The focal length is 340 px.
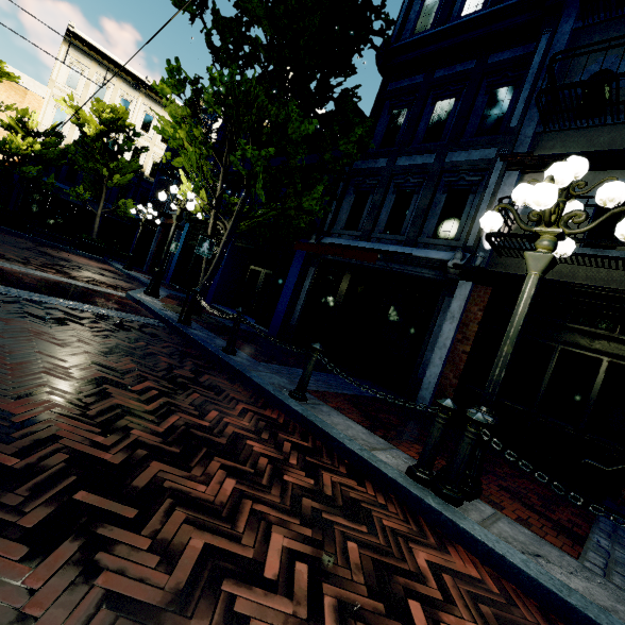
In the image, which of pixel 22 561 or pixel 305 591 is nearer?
pixel 22 561

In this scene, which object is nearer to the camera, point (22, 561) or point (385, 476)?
point (22, 561)

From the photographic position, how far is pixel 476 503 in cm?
340

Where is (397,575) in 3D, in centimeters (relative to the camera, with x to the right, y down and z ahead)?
(54, 168, 216)

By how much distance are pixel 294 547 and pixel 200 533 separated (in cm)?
58

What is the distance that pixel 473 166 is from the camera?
28.3ft

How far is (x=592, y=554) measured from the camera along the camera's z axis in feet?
10.4

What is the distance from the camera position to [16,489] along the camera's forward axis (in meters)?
1.78

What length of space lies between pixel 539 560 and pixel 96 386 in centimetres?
417

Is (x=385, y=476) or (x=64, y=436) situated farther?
(x=385, y=476)

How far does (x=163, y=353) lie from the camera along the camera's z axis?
5.29 metres

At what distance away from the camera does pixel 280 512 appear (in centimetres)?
237

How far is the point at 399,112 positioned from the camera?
37.3 ft

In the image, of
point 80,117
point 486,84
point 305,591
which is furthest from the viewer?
point 80,117

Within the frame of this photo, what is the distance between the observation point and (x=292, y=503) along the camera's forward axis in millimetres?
2541

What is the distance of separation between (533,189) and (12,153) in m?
22.4

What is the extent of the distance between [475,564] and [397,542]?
0.66 meters

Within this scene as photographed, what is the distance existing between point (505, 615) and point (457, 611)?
39cm

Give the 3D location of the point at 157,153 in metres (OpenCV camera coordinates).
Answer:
(-12.71, -12.99, 27.98)

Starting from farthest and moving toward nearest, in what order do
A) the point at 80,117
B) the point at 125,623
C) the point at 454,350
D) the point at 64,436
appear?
1. the point at 80,117
2. the point at 454,350
3. the point at 64,436
4. the point at 125,623

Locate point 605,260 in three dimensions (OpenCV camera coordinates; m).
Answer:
(5.61, -0.98, 6.56)

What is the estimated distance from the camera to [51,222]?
80.8 ft

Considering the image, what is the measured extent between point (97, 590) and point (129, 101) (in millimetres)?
32713
